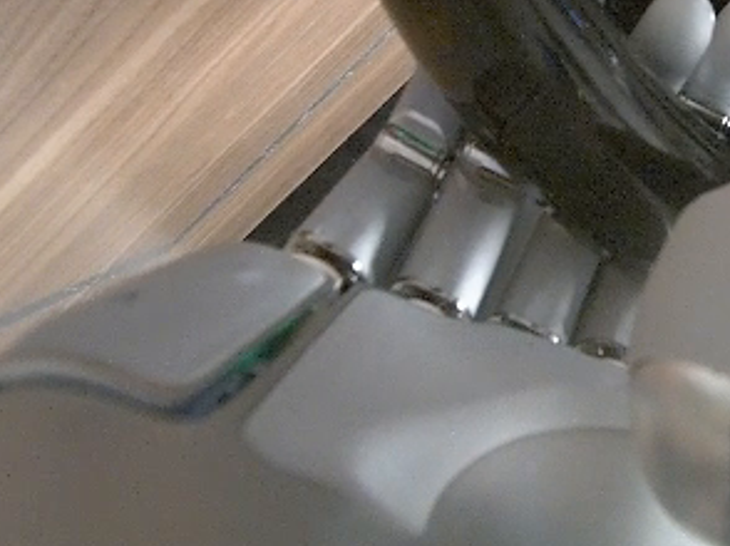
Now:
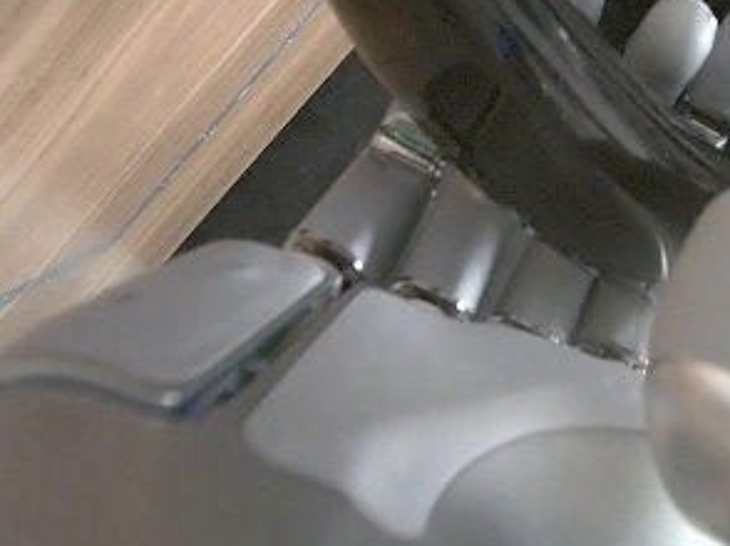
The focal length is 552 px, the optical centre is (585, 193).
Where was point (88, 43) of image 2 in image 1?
[176, 72]
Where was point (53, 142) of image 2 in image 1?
[135, 155]
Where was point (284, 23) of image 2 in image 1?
[346, 58]
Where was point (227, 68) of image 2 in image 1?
[292, 95]
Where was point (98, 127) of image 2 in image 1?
[174, 143]
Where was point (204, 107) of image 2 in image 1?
[268, 129]
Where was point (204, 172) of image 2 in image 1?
[261, 186]
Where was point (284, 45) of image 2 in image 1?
[345, 76]
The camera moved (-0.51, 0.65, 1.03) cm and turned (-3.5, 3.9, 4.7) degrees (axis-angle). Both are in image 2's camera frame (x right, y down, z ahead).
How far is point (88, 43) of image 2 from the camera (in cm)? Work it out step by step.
Match in image 1: (176, 72)
Lens distortion: small, but non-square pixels can throw off triangulation
Estimated depth ~ 22.8 cm
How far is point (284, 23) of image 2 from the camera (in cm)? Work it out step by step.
Match in image 1: (346, 58)
Lens distortion: small, but non-square pixels can throw off triangulation
Estimated depth ~ 41.4 cm
